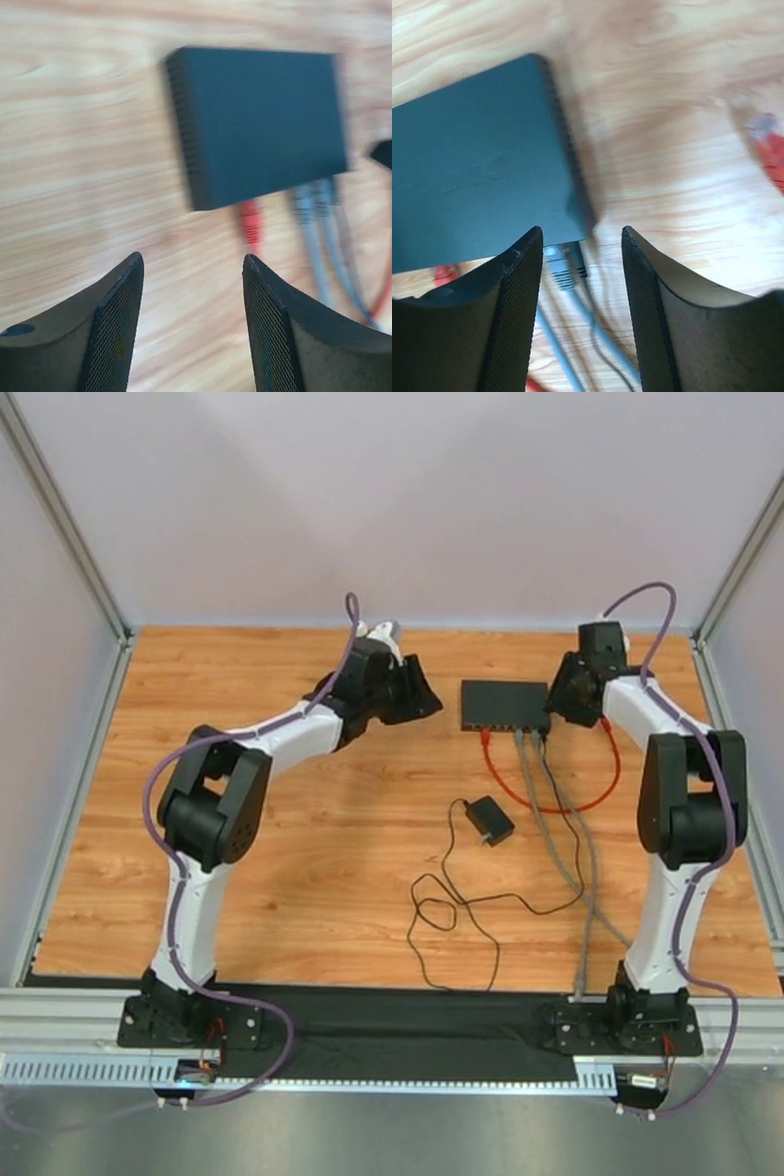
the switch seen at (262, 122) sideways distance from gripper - Right 47 mm
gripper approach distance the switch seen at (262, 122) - 130 mm
